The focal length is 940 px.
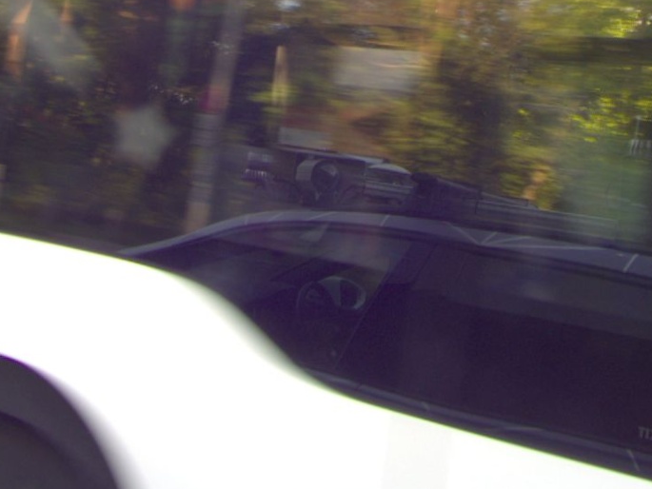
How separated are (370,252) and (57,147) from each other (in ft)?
5.58

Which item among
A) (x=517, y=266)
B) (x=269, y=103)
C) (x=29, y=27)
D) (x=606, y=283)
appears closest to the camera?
(x=269, y=103)

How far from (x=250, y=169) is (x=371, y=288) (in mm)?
1605

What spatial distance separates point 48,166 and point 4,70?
0.32m

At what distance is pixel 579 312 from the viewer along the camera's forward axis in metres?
2.66

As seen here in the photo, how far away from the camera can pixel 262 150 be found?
1.61 m

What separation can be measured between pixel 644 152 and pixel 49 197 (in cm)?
143

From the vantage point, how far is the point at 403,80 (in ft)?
6.84

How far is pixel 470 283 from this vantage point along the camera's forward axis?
298cm

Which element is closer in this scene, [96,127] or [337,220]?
[337,220]

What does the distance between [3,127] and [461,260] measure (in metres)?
1.57

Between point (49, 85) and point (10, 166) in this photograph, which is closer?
point (49, 85)

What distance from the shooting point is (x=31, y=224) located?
7.62 feet

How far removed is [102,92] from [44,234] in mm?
427

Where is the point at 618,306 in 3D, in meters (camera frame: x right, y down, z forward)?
(0.78, 0.16, 2.65)

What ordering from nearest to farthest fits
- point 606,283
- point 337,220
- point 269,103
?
point 269,103 → point 337,220 → point 606,283

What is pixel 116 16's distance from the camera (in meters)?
2.25

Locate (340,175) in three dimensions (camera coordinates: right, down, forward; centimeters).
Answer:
(3, -14, 202)

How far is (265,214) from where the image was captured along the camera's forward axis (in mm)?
1631

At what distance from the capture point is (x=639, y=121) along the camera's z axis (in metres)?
1.18

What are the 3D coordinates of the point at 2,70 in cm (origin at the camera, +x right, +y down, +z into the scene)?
(-71, -37, 199)

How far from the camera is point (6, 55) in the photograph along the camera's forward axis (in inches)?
75.3

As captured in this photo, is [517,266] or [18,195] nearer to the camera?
[517,266]
